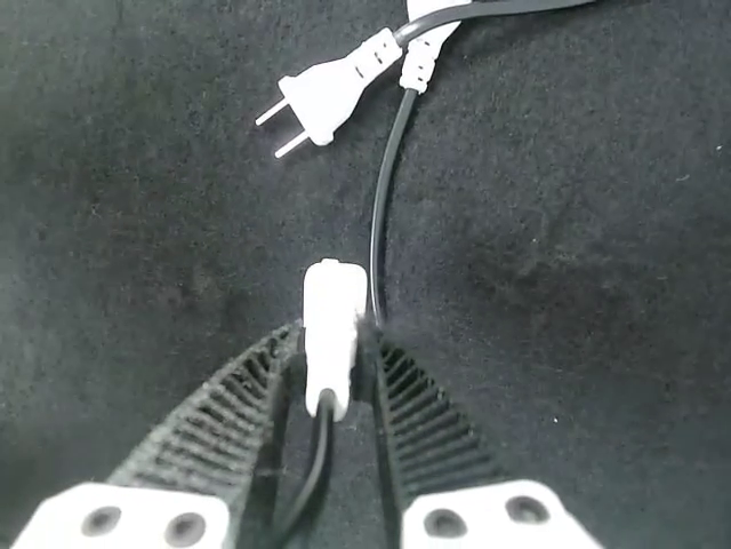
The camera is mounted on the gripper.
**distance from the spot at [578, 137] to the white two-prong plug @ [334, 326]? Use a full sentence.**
The spot at [578, 137] and the white two-prong plug @ [334, 326] sit about 10.7 cm from each other.

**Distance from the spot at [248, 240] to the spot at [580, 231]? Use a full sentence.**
The real-world distance between the spot at [580, 231] and the spot at [248, 240] is approximately 11.4 cm.

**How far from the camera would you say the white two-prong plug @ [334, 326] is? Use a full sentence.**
In camera coordinates, the white two-prong plug @ [334, 326] has a depth of 12.2 cm.

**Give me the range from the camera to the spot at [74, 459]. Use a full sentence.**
The range from the camera to the spot at [74, 459] is 20.2 cm.

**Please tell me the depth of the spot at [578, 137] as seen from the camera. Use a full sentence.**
Measured from the camera, the spot at [578, 137] is 17.0 cm away.

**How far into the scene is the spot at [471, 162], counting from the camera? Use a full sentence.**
The depth of the spot at [471, 162] is 17.5 cm.

